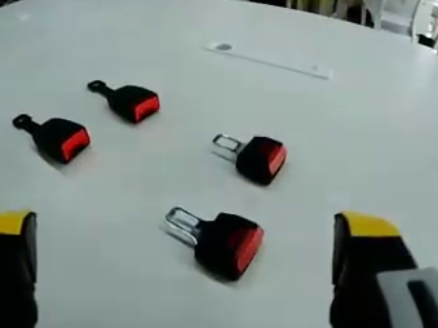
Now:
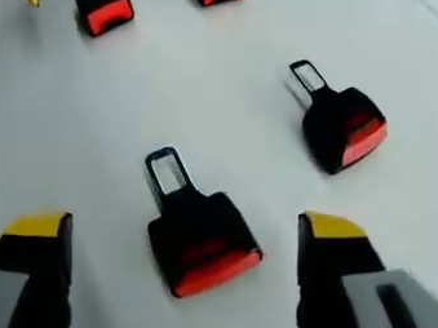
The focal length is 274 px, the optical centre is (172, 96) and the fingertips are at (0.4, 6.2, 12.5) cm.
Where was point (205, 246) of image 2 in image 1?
[234, 235]
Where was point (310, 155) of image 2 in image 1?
[249, 181]
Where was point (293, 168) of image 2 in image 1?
[244, 191]
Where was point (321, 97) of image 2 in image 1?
[240, 150]
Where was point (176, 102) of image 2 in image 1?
[155, 185]
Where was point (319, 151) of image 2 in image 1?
[254, 177]
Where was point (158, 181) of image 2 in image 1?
[181, 226]
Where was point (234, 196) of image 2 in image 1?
[229, 211]
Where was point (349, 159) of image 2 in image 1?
[272, 171]
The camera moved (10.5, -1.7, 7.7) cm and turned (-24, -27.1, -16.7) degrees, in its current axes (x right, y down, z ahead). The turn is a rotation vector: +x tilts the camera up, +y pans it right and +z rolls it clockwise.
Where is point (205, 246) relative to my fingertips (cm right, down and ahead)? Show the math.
Same point in image 1: (234, 235)
Lens distortion: noticeable, but triangulation still works here
With the camera's turn undone = (234, 235) rotated by (24, 27.1, 16.7) degrees = (344, 155)
Disparity in x = 344 − 205 = 139 px
Pixels from centre = 344 − 172 = 172 px
Depth = (focal length × move right − pixels from centre × move ahead) / disparity = (274 × 10.5 − 172 × 7.7) / 139 = (2877 − 1324.4) / 139 = 1552.6 / 139 = 11.2 cm
Right of the camera ≈ 1.5 cm
Down from the camera ≈ 6.9 cm
From the fingertips = (right, down, depth) − fingertips = (1.5, 6.9, 11.2) − (0.4, 6.2, 12.5) = (1.1, 0.7, -1.3) cm
Between the fingers? yes
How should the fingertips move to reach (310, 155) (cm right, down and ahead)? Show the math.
Same point in image 1: (249, 181)
Lens distortion: too large to triangulate
Estimated depth ≈ 16.3 cm
Right of the camera ≈ 9.3 cm
Down from the camera ≈ 3.9 cm
From the fingertips = (right, down, depth) − fingertips = (9.3, 3.9, 16.3) − (0.4, 6.2, 12.5) = (8.9, -2.3, 3.8) cm
Between the fingers? no
